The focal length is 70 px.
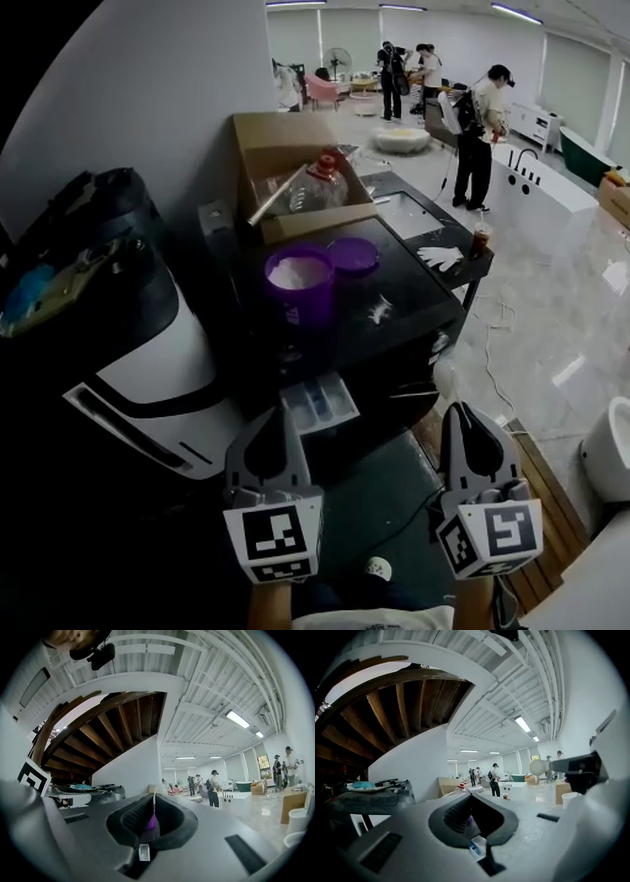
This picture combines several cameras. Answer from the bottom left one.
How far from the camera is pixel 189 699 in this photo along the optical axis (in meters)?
1.146

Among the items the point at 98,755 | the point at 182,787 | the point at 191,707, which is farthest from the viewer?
the point at 182,787

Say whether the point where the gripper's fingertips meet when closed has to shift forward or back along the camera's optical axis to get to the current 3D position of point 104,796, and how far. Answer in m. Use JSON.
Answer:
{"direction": "forward", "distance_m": 0.436}

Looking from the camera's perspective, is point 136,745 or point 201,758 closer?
point 136,745

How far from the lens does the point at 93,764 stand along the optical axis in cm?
141.6

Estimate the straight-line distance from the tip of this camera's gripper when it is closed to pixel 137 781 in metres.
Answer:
1.725

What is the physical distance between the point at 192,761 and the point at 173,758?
1.543 metres

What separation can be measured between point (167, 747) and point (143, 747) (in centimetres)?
128.6

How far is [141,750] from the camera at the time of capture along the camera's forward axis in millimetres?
1903

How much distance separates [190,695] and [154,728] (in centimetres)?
113.4

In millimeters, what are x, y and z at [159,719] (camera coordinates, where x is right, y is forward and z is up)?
(88, 1547, 846)

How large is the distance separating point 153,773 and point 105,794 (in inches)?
51.09

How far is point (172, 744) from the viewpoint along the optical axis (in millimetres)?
2799

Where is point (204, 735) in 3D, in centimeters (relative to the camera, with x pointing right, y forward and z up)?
(173.3, 230.6, 80.7)

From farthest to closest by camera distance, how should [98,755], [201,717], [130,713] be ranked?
[201,717]
[98,755]
[130,713]

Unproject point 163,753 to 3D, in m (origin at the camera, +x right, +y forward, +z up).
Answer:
(0.384, 3.836, 0.206)

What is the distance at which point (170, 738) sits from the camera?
2.563 meters

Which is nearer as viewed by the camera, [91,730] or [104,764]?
[91,730]

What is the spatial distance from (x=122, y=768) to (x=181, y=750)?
2.765 m

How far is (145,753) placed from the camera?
1.906 meters

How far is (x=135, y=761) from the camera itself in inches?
71.24

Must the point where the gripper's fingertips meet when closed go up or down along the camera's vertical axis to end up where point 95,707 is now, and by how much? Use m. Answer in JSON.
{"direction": "up", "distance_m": 0.663}

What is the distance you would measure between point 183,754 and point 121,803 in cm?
420.0

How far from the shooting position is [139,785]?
66.12 inches

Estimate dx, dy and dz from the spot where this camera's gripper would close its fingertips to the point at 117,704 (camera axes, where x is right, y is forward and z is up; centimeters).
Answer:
(-44.9, 59.6, 68.5)

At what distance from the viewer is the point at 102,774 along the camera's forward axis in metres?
1.591

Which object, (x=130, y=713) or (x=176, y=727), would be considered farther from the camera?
(x=176, y=727)
